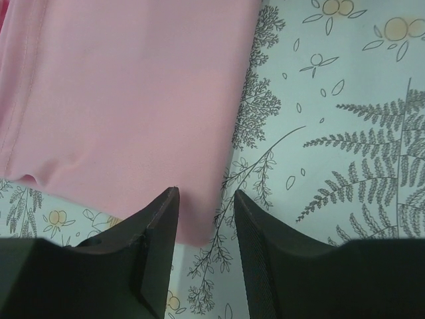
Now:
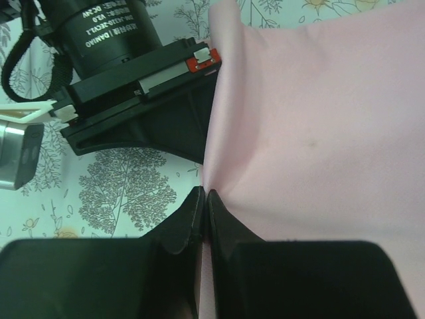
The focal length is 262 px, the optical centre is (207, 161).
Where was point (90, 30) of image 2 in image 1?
moved
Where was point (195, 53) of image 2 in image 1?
moved
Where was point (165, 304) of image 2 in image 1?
on the gripper
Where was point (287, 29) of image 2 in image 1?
out of view
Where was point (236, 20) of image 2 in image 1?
out of view
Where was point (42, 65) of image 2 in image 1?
out of view
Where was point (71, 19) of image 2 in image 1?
moved
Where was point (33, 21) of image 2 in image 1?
moved
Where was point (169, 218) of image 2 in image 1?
on the gripper
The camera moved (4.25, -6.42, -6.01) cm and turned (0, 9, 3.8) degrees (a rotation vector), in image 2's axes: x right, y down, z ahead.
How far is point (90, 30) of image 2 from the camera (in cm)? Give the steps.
In image 1: it moved, so can't triangulate
Depth ≈ 14.0 cm
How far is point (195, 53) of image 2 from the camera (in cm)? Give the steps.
In image 1: it moved, so can't triangulate
Depth ≈ 14.7 cm
